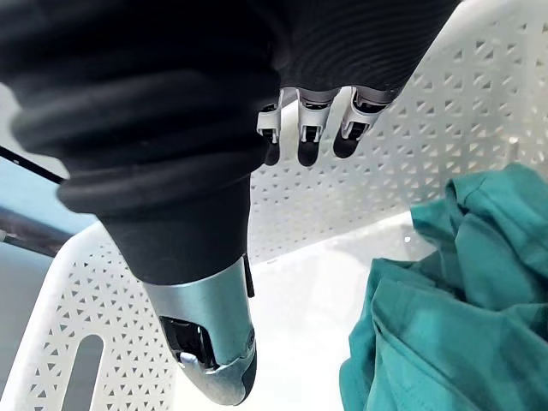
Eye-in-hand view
Tell me which of pixel (437, 78) and pixel (365, 101) sits nearer to the lens. -> pixel (365, 101)
Who's farther from the camera here, pixel (217, 319) or pixel (479, 179)? -> pixel (479, 179)
I'm trying to tell which is farther from the camera, pixel (63, 138) or pixel (72, 336). -> pixel (72, 336)
